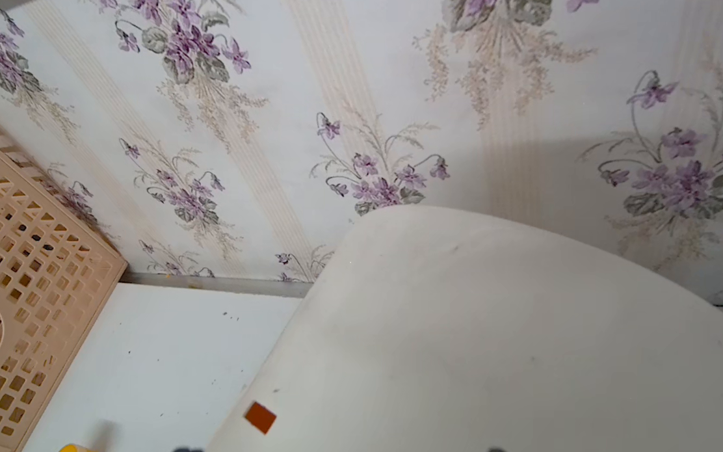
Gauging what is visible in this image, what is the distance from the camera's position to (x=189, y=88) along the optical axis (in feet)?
1.188

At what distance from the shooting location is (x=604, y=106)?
291 mm

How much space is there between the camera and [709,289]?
38.7cm

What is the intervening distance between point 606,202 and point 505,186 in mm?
73

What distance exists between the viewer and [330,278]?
21.6cm

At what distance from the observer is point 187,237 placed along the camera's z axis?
1.768ft

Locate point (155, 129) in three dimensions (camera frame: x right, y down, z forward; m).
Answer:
(-0.201, -0.087, 0.410)

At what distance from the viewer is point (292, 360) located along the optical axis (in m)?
0.195

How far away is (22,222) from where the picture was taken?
0.494 meters

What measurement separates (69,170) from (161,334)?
21.8 centimetres

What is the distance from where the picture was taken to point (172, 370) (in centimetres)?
49.4

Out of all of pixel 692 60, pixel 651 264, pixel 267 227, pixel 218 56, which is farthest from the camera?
pixel 267 227

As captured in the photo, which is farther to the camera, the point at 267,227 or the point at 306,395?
the point at 267,227

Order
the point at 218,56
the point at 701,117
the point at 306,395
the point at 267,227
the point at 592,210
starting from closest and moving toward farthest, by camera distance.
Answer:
the point at 306,395 → the point at 701,117 → the point at 218,56 → the point at 592,210 → the point at 267,227

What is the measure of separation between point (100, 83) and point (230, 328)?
0.277 metres

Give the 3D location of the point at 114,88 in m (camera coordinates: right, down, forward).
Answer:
(-0.226, -0.117, 0.381)

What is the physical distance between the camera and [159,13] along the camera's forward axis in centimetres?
31.4

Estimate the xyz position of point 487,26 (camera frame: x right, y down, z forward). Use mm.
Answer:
(75, -113, 270)

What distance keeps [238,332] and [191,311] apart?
8.4cm

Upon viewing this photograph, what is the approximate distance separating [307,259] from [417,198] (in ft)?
0.557

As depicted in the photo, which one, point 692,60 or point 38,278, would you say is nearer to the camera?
point 692,60

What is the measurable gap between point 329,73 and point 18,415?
20.79 inches

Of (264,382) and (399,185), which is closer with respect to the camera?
(264,382)
